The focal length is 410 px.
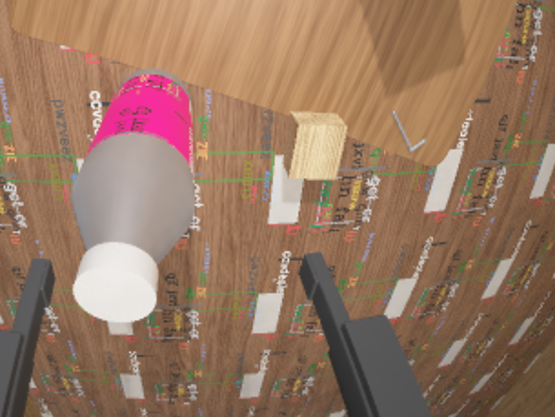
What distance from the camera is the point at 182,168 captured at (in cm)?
17.9

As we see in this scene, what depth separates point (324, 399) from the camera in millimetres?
600

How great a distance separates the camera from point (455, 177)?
0.385 m

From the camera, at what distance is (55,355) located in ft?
1.455

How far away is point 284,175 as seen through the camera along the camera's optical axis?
34.0 cm

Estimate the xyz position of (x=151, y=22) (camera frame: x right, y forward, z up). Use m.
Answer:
(-0.082, 0.246, 0.126)

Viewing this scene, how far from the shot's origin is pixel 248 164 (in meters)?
0.327

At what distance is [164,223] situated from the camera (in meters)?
0.159

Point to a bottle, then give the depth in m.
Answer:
(133,195), 0.152 m

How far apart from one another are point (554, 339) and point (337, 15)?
824 millimetres

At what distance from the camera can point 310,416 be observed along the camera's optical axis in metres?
0.630

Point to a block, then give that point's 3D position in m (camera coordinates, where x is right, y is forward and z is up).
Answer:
[313, 144], at (0.027, 0.299, 0.046)

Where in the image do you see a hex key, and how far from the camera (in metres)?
(404,133), 0.338 metres

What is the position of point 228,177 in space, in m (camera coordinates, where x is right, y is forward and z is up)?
(-0.040, 0.331, 0.025)
